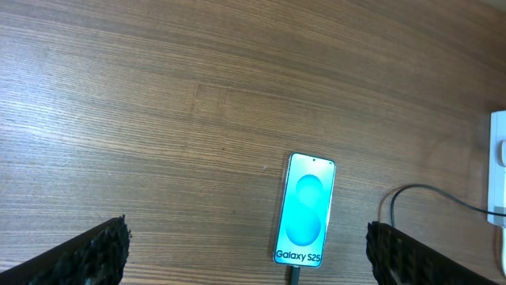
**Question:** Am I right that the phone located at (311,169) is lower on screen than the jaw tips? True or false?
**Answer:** false

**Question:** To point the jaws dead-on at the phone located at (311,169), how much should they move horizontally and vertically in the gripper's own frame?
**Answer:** 8.0 cm to the right / 11.5 cm down

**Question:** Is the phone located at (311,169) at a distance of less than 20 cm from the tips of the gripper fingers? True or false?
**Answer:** false

